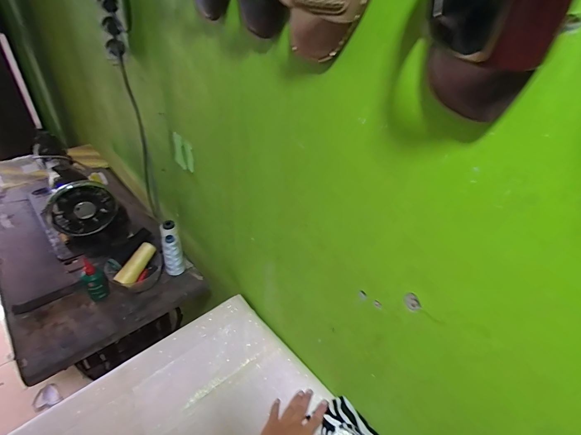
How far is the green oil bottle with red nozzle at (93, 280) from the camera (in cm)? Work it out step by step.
Opposite edges: (83, 258), (105, 298)
True size ≈ 10.1 cm
Size in pixels = √((105 - 83)² + (298 - 258)²) = 46 px
Focal length ≈ 320 px
Depth = focal length × true size / size in pixels = 320 × 10.1 / 46 = 70.3 cm
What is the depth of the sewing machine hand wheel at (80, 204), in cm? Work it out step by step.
Opposite edges: (44, 209), (118, 209)
True size ≈ 16.9 cm
Size in pixels = 118 - 44 = 74 px
Depth = focal length × true size / size in pixels = 320 × 16.9 / 74 = 73.1 cm
